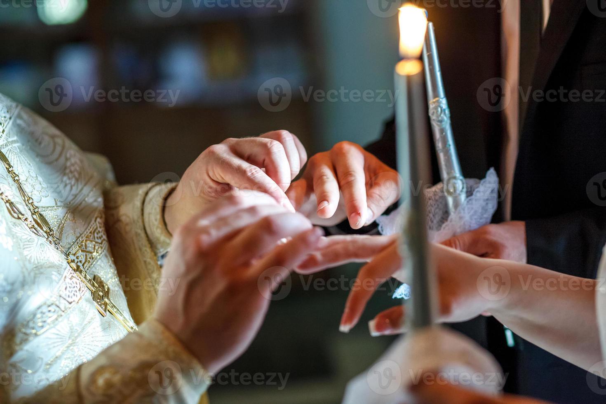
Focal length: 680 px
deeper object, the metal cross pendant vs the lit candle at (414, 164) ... the metal cross pendant
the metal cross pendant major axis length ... 41 millimeters
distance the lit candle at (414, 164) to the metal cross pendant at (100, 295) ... 386 millimeters
